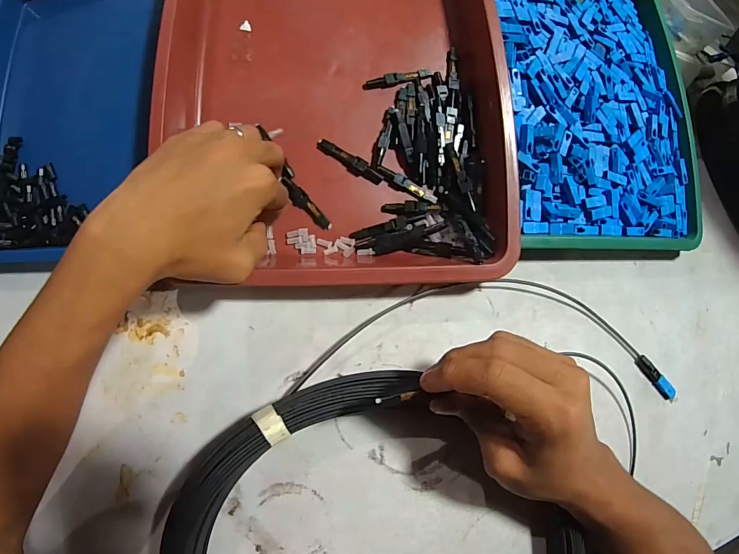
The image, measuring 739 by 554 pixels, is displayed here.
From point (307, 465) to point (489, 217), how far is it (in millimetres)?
224

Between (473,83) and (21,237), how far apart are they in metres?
0.42

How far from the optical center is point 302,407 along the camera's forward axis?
251mm

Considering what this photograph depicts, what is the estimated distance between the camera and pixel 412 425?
29.1 cm

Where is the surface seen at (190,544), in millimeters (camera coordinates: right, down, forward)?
(-108, 172, 219)

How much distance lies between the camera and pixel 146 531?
24.2cm

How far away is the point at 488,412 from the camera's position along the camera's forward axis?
229mm

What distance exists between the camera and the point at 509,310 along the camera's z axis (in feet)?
1.09

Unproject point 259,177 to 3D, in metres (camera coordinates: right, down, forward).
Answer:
(-0.063, -0.058, 0.238)

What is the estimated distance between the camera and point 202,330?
0.30m

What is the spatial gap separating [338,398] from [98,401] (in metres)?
0.19

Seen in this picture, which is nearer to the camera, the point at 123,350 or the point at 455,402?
the point at 455,402

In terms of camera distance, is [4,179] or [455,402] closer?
[455,402]

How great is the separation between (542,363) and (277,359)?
181mm

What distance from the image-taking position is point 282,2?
32.2cm

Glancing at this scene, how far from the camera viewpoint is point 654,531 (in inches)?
7.92

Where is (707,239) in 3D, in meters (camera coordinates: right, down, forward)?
(0.385, -0.041, 0.374)

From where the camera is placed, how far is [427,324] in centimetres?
32.2

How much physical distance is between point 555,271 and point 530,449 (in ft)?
0.60

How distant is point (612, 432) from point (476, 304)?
0.16 metres
